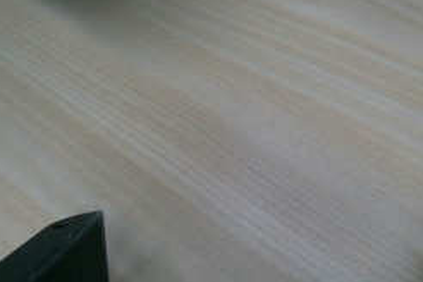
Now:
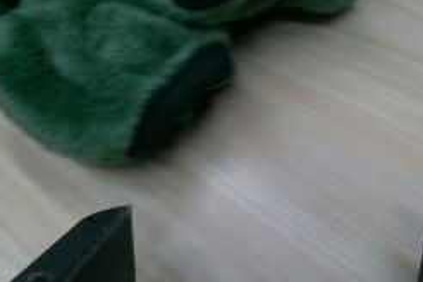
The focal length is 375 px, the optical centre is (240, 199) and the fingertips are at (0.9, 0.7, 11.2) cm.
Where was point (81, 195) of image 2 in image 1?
[25, 197]
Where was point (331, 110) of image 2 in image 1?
[301, 110]
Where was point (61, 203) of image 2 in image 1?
[2, 208]
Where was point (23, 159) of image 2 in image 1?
out of view
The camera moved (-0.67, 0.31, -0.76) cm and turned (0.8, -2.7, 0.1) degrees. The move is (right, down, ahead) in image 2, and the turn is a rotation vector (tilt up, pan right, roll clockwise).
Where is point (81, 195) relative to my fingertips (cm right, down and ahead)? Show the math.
Match in image 1: (25, 197)
Lens distortion: small
Without the rotation = (25, 197) rotated by (-0.8, 2.7, -0.1) degrees = (48, 203)
Parallax in x = 48 - 81 = -33 px
Pixels from centre = 48 - 240 = -192 px
Depth = (focal length · move right - pixels from centre · move ahead) / parallax = (375 · (-0.67) - (-192) · (-0.76)) / (-33) = (-251.25 - 145.92) / (-33) = -397.17 / (-33) = 12.0 cm
Right of the camera = (x - centre x) · depth / focal length = (81 - 240) · 12.0 / 375 = -5.1 cm
Down from the camera = (y - centre y) · depth / focal length = (195 - 199) · 12.0 / 375 = -0.1 cm
Offset = (right, down, depth) - fingertips = (-5.1, -0.1, 12.0) - (0.9, 0.7, 11.2) = (-6.0, -0.8, 0.8) cm
Would the fingertips close on that exact spot? no
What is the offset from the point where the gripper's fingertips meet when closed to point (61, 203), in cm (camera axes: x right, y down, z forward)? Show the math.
Match in image 1: (2, 208)
Lens distortion: small
Without the rotation = (2, 208) rotated by (-0.8, 2.7, -0.1) degrees = (26, 213)
Parallax in x = 26 - 61 = -35 px
Pixels from centre = 26 - 240 = -214 px
Depth = (focal length · move right - pixels from centre · move ahead) / parallax = (375 · (-0.67) - (-214) · (-0.76)) / (-35) = (-251.25 - 162.64) / (-35) = -413.89 / (-35) = 11.8 cm
Right of the camera = (x - centre x) · depth / focal length = (61 - 240) · 11.8 / 375 = -5.6 cm
Down from the camera = (y - centre y) · depth / focal length = (203 - 199) · 11.8 / 375 = 0.1 cm
Offset = (right, down, depth) - fingertips = (-5.6, 0.1, 11.8) - (0.9, 0.7, 11.2) = (-6.5, -0.6, 0.6) cm
Would the fingertips close on that exact spot? no
